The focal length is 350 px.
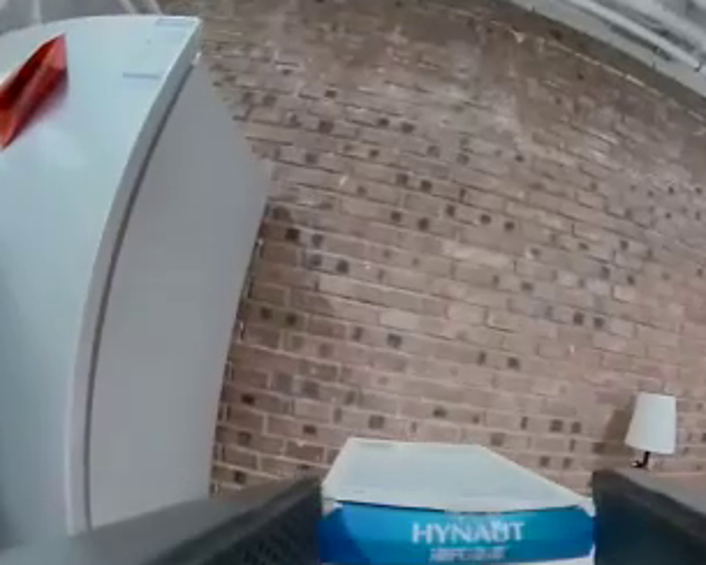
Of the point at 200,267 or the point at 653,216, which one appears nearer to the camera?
the point at 200,267

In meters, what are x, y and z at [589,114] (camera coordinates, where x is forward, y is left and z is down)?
(1.023, -0.824, -0.654)

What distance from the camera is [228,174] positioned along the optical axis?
2.385 ft

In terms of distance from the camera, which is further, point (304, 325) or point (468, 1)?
point (468, 1)

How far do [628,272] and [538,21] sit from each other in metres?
1.075

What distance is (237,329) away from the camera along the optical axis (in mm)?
998

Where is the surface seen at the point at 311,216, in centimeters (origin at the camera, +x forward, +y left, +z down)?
(102.7, 12.2, -18.8)

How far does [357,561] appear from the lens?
2.90 inches

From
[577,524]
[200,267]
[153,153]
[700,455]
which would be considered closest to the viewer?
[577,524]

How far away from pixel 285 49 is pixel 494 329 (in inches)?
45.33

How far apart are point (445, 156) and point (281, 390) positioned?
2.760 feet

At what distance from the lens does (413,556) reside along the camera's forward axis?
0.071 m

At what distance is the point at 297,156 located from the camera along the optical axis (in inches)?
41.59

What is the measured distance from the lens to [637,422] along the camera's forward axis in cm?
76.3

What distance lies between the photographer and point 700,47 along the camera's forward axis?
804 millimetres

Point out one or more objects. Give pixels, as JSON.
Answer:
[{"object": "blue band", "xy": [457, 552]}]

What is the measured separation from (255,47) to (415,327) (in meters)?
1.083

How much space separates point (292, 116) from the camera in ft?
3.531
